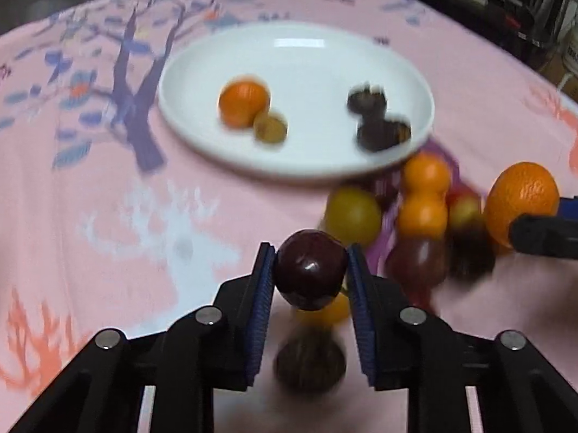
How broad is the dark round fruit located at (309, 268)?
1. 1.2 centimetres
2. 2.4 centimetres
2. 2.4 centimetres
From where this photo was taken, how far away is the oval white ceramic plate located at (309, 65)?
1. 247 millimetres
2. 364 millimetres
2. 364 millimetres
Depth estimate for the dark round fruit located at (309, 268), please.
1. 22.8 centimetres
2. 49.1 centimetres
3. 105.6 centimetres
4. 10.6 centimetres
4. 10.6 centimetres
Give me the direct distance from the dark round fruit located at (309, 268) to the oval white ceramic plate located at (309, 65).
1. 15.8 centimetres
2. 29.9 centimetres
2. 29.9 centimetres
